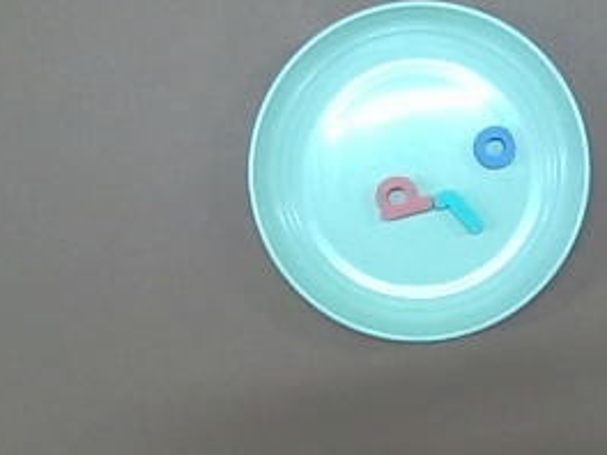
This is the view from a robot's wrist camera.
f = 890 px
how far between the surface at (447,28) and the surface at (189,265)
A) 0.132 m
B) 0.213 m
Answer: B) 0.213 m
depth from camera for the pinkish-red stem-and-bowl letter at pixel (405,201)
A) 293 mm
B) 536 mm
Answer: B) 536 mm
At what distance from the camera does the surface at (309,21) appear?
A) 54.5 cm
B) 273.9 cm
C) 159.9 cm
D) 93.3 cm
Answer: A) 54.5 cm
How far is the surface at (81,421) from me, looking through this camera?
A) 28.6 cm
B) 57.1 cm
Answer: B) 57.1 cm
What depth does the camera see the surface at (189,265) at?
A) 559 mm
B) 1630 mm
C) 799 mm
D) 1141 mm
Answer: A) 559 mm
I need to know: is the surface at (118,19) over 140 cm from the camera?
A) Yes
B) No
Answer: B) No
